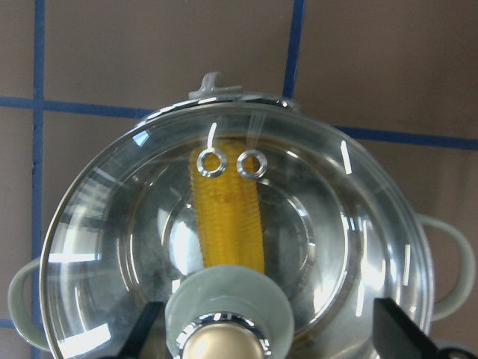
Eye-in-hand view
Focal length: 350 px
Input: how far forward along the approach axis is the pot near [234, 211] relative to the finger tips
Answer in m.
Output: 0.086 metres
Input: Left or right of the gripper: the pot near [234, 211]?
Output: left
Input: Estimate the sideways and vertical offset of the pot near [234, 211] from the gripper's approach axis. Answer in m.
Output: 0.016 metres to the left, 0.029 metres up
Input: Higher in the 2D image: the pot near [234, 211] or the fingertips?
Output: the pot near [234, 211]
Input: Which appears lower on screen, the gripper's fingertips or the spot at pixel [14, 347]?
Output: the spot at pixel [14, 347]
